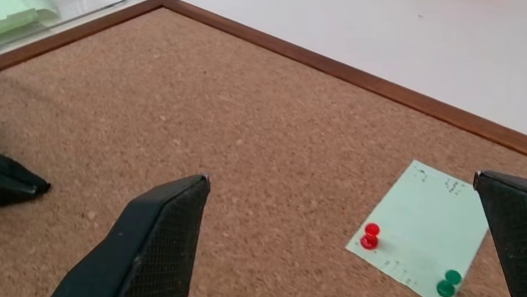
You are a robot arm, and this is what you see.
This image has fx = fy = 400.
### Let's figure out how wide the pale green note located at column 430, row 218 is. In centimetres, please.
Approximately 4.8 centimetres

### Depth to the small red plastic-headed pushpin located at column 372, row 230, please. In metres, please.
Approximately 0.172 metres

